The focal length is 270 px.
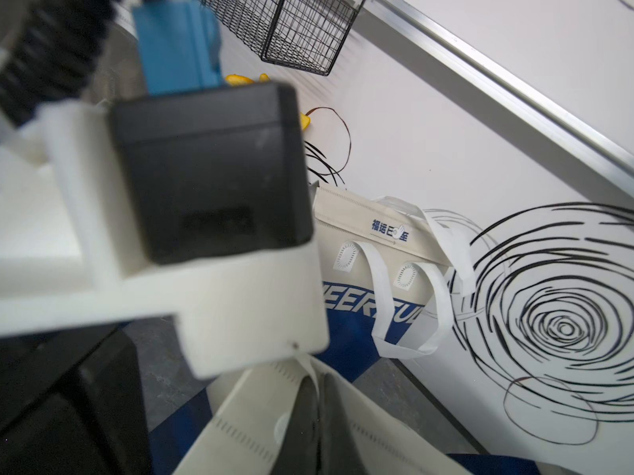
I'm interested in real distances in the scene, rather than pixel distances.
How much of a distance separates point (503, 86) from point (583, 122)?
0.098 metres

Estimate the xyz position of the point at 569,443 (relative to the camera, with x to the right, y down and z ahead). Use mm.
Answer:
(411, 313, 434)

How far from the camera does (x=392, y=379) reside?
1.579 feet

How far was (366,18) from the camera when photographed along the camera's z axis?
404 millimetres

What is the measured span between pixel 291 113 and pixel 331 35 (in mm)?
432

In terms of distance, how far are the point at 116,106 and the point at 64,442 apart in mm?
74

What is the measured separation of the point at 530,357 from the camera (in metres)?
0.431

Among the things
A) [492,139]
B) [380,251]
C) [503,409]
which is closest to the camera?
[380,251]

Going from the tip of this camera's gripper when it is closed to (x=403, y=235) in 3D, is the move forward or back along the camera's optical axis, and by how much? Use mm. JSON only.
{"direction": "forward", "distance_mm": 194}

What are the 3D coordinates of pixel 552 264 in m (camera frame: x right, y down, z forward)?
(0.338, 0.036, 0.380)

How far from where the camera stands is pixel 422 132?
0.416m

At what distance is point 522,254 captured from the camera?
39.6 cm

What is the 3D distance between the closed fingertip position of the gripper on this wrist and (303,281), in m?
0.065

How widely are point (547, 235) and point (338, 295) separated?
0.318 meters

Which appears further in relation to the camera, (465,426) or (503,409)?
(465,426)

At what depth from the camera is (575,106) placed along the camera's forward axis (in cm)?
31.3

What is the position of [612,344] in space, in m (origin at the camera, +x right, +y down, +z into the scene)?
(0.413, 0.140, 0.371)

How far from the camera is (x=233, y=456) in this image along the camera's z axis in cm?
8.7

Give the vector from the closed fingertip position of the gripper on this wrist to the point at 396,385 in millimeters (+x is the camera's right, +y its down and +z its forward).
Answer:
(140, 196, 381)

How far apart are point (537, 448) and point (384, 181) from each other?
19.92 inches

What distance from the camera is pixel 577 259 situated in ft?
1.193

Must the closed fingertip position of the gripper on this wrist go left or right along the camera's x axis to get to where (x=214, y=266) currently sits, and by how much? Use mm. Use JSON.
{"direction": "left", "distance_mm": 18}

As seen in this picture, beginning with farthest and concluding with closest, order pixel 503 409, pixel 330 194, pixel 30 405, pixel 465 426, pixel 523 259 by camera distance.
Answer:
pixel 465 426
pixel 503 409
pixel 523 259
pixel 330 194
pixel 30 405

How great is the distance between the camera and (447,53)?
0.336m

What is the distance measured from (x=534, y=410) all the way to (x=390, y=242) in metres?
0.426

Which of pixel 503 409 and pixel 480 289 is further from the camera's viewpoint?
pixel 503 409

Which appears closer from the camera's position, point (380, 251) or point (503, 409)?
point (380, 251)
